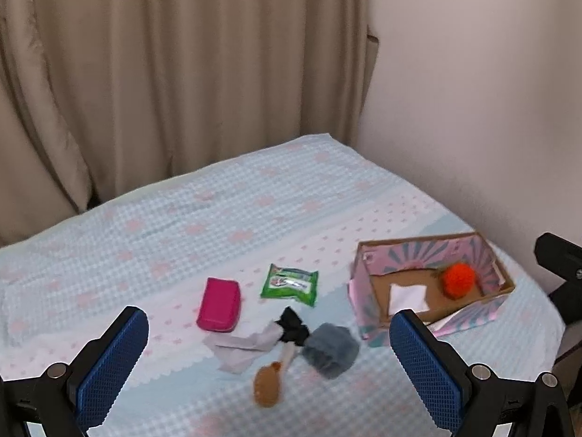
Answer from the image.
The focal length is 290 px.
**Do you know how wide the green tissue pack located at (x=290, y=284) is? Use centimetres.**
5.8 centimetres.

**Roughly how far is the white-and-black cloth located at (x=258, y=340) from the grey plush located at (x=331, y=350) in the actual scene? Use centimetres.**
12.9 centimetres.

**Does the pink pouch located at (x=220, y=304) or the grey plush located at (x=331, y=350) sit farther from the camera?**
The pink pouch.

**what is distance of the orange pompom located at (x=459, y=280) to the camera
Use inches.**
18.6 inches.

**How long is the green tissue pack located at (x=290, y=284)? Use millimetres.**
99 millimetres.

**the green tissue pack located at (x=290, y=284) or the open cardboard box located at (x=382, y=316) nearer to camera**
The open cardboard box.

